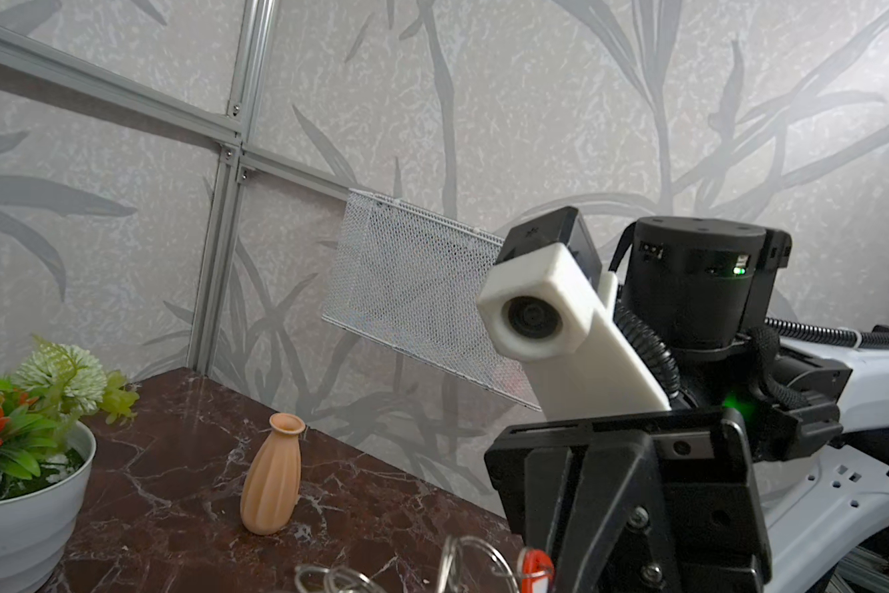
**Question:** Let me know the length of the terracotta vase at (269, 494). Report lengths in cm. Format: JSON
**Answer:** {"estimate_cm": 13.0}

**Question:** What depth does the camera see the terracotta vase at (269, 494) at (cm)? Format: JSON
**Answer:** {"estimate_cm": 49.4}

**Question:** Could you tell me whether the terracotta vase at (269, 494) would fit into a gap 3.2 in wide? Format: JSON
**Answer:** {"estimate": true}

